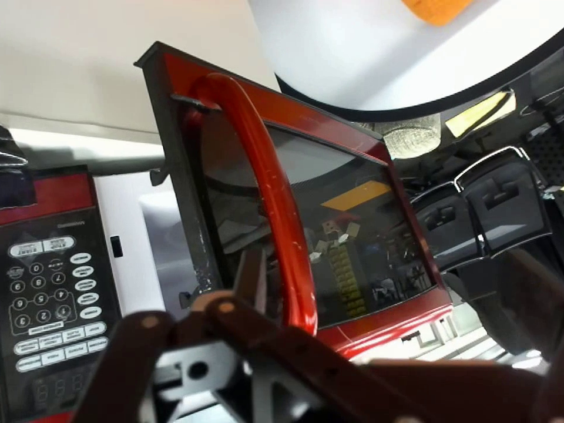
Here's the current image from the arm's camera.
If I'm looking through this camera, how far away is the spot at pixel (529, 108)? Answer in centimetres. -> 313.4 centimetres.
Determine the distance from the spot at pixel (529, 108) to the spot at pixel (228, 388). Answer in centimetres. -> 363.9 centimetres.
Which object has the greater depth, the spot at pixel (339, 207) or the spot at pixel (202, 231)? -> The spot at pixel (339, 207).
